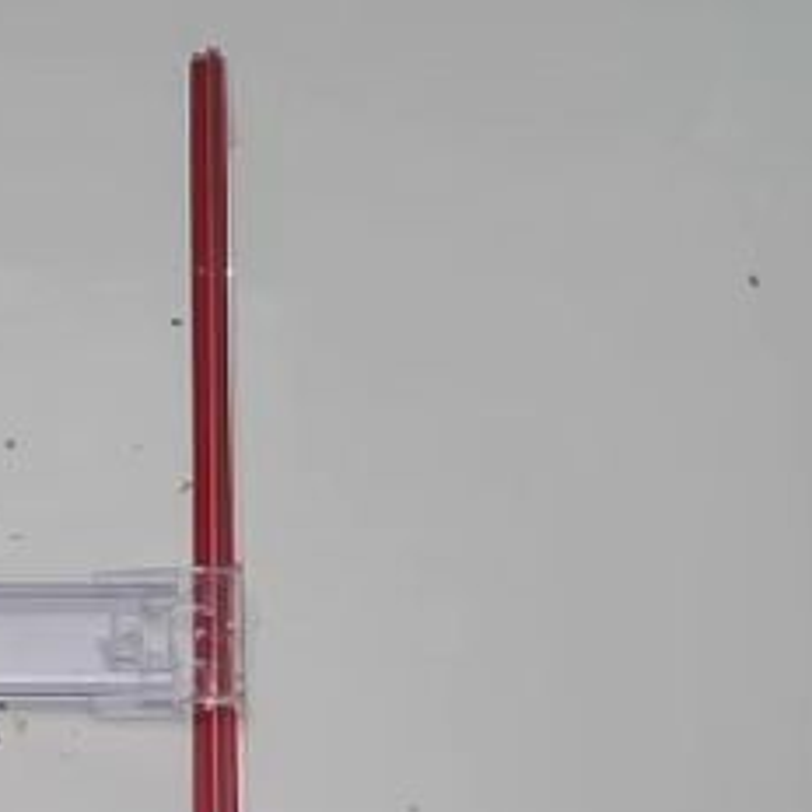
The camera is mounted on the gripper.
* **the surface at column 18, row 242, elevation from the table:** 0.000 m
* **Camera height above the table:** 0.339 m
